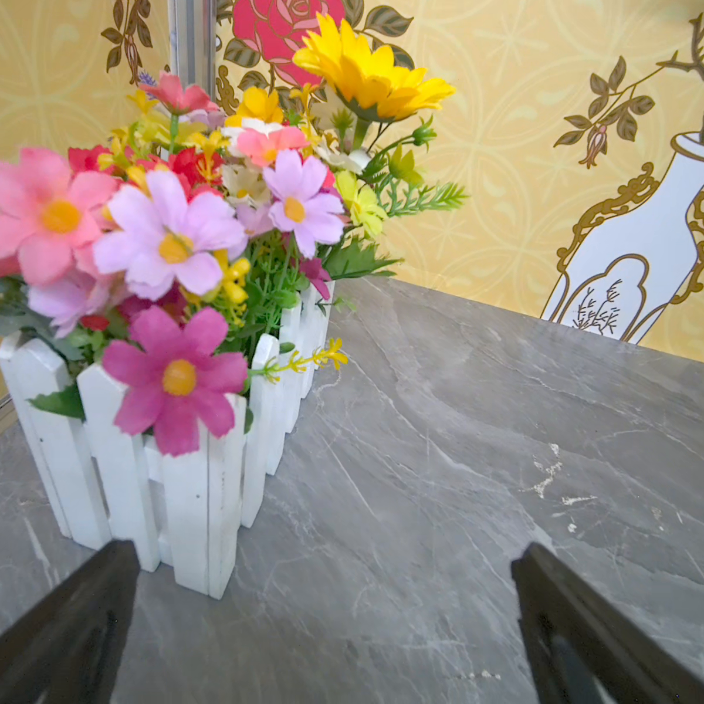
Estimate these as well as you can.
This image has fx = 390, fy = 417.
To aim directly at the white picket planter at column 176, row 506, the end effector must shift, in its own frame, down.
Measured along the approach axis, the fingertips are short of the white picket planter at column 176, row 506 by 5.2 centimetres.
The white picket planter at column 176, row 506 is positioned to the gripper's left.
